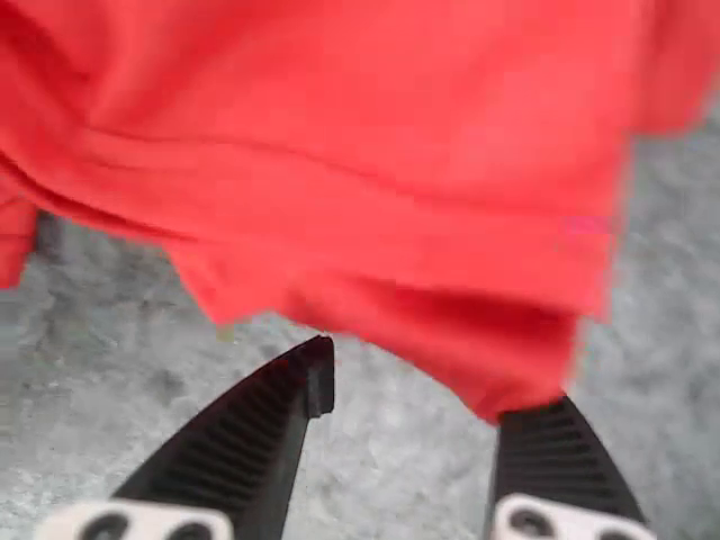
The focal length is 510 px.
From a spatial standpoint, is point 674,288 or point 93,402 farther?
point 93,402

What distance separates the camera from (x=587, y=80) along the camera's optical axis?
114 mm

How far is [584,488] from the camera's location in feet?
0.267

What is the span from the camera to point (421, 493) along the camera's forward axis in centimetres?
19.8

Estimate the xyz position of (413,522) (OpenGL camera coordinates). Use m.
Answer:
(0.017, -0.101, -0.205)

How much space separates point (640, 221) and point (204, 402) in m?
0.156

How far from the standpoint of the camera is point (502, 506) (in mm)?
75

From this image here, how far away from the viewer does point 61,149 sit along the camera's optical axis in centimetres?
11.6

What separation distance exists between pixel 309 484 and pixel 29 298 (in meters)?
0.119

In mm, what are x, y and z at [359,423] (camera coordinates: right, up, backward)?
(-4, -56, -185)

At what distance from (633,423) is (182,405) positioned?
16.2 cm

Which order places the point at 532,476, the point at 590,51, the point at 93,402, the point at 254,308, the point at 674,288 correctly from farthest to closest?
the point at 93,402, the point at 674,288, the point at 254,308, the point at 590,51, the point at 532,476

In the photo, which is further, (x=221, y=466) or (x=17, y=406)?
(x=17, y=406)

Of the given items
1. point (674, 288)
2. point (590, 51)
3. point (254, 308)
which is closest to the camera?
point (590, 51)

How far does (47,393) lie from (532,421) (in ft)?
0.555

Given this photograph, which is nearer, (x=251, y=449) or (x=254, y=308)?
(x=251, y=449)

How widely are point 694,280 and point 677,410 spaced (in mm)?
51

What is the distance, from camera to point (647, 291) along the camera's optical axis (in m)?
0.162

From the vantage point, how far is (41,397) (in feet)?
0.598

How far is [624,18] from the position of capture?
110 mm

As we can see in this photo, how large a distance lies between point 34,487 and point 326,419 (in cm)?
12.3

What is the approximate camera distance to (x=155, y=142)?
11.8 cm

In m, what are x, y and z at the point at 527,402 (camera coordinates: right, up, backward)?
(0.031, -0.026, -0.101)
